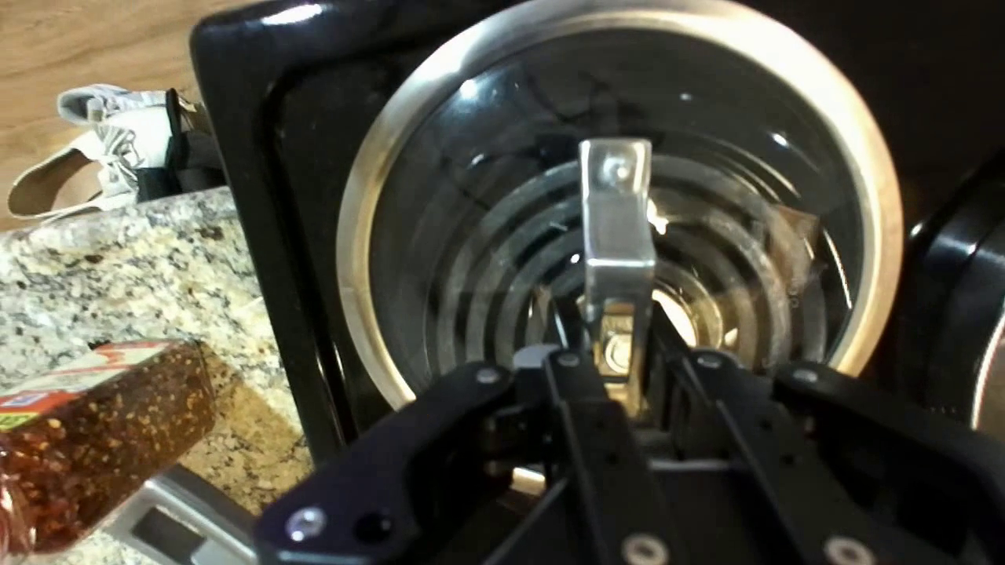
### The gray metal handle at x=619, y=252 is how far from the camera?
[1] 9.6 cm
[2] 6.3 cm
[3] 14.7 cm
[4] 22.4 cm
[3] 14.7 cm

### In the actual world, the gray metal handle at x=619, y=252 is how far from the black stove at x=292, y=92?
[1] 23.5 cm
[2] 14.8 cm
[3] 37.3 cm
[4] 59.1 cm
[2] 14.8 cm

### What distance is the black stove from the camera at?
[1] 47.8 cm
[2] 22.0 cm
[2] 22.0 cm

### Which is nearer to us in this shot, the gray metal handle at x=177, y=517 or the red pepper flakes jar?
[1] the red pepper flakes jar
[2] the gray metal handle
[2] the gray metal handle

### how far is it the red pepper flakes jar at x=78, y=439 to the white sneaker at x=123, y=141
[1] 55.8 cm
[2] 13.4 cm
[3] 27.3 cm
[1] 55.8 cm

